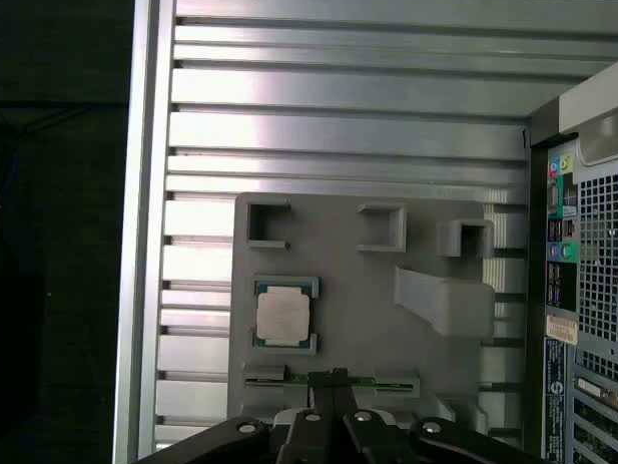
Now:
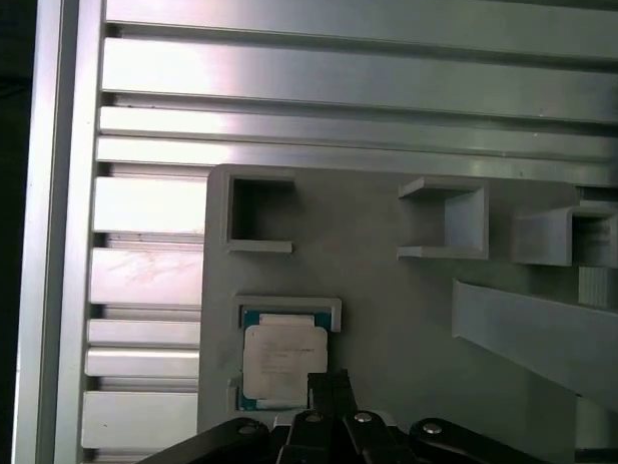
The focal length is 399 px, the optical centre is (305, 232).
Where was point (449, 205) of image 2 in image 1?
[391, 217]
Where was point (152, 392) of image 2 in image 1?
[201, 336]
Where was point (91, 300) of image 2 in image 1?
[163, 278]
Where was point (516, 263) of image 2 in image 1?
[438, 255]
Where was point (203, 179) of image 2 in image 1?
[232, 201]
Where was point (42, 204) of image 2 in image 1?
[133, 218]
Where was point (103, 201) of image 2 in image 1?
[170, 216]
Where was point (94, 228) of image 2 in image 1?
[164, 233]
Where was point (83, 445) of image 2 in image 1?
[159, 369]
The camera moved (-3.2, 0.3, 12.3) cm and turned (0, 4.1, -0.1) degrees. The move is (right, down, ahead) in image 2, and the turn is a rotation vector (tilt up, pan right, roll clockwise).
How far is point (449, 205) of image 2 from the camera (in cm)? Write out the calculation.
Same point in image 1: (391, 217)
Lens distortion: small
Corrected for the turn = (391, 217) rotated by (0, -4.1, 0.1) degrees = (362, 217)
Shift in x = 362 - 449 = -87 px
Pixels from centre = 362 - 305 = 57 px
Depth = (focal length · move right - pixels from centre · move ahead) / shift = (399 · (-3.2) - 57 · 12.3) / (-87) = (-1276.8 - 701.1) / (-87) = -1977.9 / (-87) = 22.7 cm
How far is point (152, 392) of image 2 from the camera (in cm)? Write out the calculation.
Same point in image 1: (201, 336)
Lens distortion: small
Corrected for the turn = (201, 336) rotated by (0, -4.1, 0.1) degrees = (170, 338)
Shift in y = 338 - 392 = -54 px
Pixels from centre = 338 - 232 = 106 px
Depth = (focal length · move down - pixels from centre · move ahead) / shift = (399 · 0.3 - 106 · 12.3) / (-54) = (119.7 - 1303.8) / (-54) = -1184.1 / (-54) = 21.9 cm
